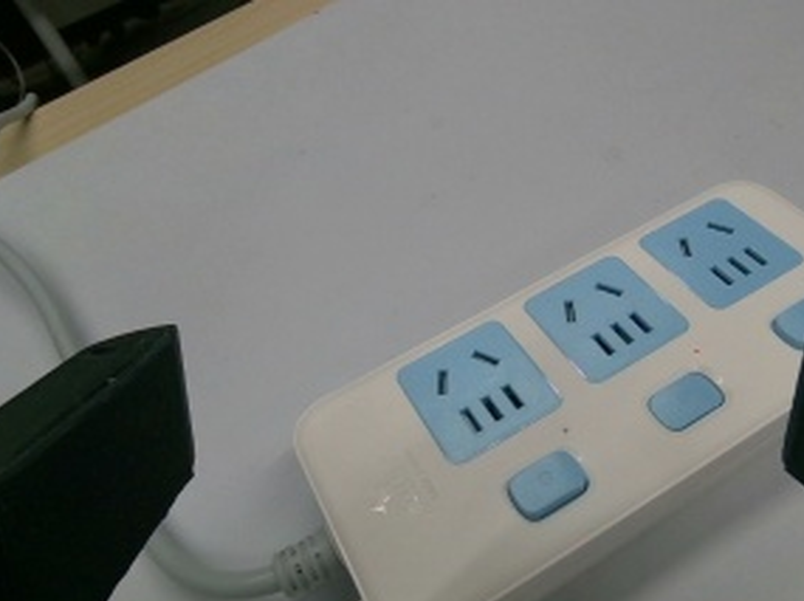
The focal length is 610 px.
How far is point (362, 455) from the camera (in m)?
0.16
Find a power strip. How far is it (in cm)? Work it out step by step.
Location: (607, 410)
Opposite edges: (545, 280), (670, 501)
Span in pixels = sqrt((670 - 545)**2 + (501 - 280)**2) = 254 px
True span ~ 7.1 cm
Depth = focal length * true span / span in pixels = 610 * 7.1 / 254 = 17.1 cm
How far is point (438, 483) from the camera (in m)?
0.15
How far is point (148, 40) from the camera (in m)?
1.71
